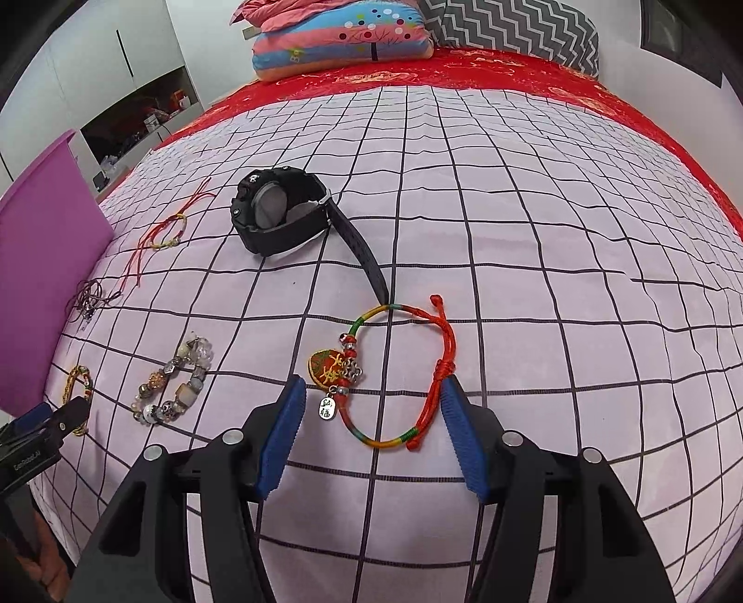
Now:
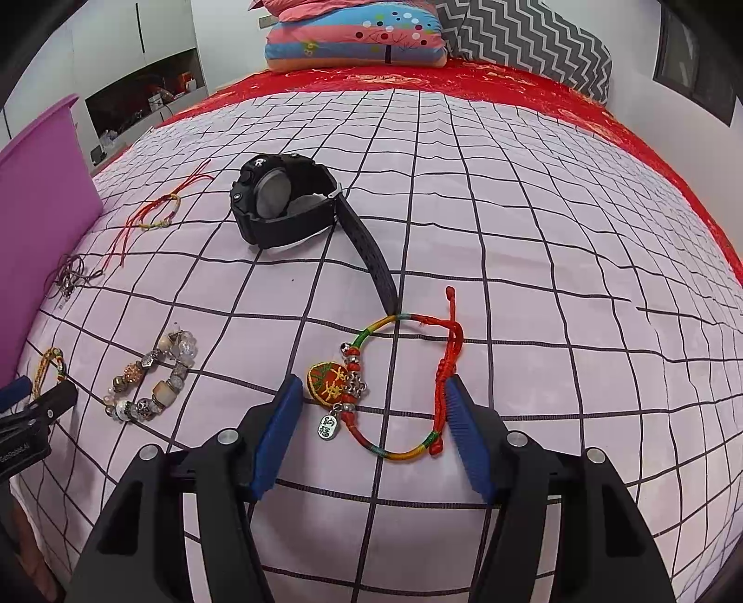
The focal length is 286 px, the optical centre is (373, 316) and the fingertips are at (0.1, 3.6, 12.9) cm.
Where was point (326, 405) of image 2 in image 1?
[324, 388]
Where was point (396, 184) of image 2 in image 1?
[386, 182]
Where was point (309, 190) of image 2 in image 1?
[304, 198]
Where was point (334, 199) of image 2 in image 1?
[325, 204]
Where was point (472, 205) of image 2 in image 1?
[458, 195]
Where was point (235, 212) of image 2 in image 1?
[236, 226]
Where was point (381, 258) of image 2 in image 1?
[371, 255]
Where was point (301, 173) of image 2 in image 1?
[295, 183]
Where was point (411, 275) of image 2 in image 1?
[401, 267]
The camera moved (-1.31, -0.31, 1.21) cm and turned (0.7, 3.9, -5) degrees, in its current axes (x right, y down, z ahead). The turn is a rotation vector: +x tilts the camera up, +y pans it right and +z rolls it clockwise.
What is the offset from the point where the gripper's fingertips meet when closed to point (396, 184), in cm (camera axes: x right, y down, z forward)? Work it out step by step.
Match in image 1: (386, 182)
Lens distortion: small
With the camera's turn undone = (386, 182) rotated by (-0.7, -3.9, 5) degrees = (378, 187)
Parallax in x = 378 − 396 = -18 px
Pixels from centre = 378 − 373 = 5 px
Depth = (focal length × move right − pixels from centre × move ahead) ÷ parallax = (286 × (-1.31) − 5 × 1.21) ÷ (-18) = (-374.66 − 6.05) ÷ (-18) = -380.71 ÷ (-18) = 21.2 cm
Right of the camera ≈ 1.9 cm
Down from the camera ≈ -10.7 cm
Offset = (right, down, depth) − fingertips = (1.9, -10.7, 21.2) − (0.1, 3.6, 12.9) = (1.8, -14.3, 8.3) cm
If I closed now, would that point be between the fingertips? no
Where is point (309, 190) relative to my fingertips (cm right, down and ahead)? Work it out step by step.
Match in image 1: (304, 198)
Lens distortion: small
With the camera's turn undone = (304, 198) rotated by (-0.7, -3.9, 5) degrees = (294, 194)
Parallax in x = 294 − 309 = -15 px
Pixels from centre = 294 − 373 = -79 px
Depth = (focal length × move right − pixels from centre × move ahead) ÷ parallax = (286 × (-1.31) − (-79) × 1.21) ÷ (-15) = (-374.66 − (-95.59)) ÷ (-15) = -279.07 ÷ (-15) = 18.6 cm
Right of the camera ≈ -4.6 cm
Down from the camera ≈ -9.0 cm
Offset = (right, down, depth) − fingertips = (-4.6, -9.0, 18.6) − (0.1, 3.6, 12.9) = (-4.7, -12.6, 5.7) cm
If I closed now, would that point be between the fingertips? no
